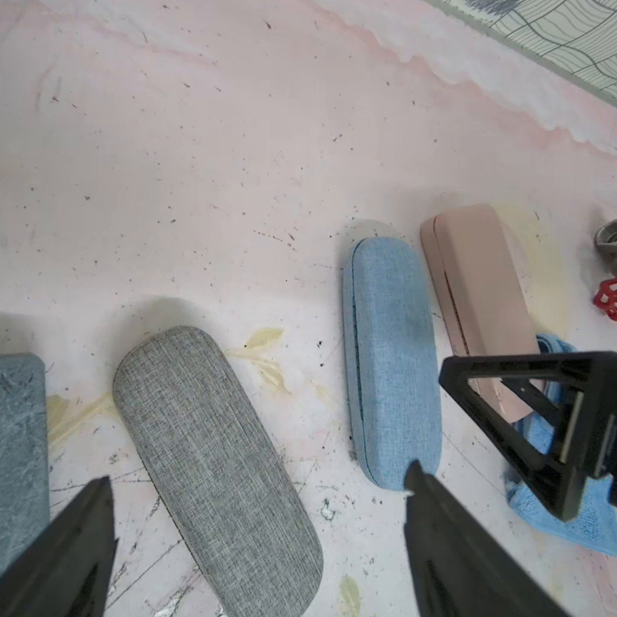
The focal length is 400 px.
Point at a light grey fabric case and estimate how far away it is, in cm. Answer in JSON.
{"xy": [217, 471], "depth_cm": 20.2}
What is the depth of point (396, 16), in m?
0.39
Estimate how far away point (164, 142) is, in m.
0.26
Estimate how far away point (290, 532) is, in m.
0.21
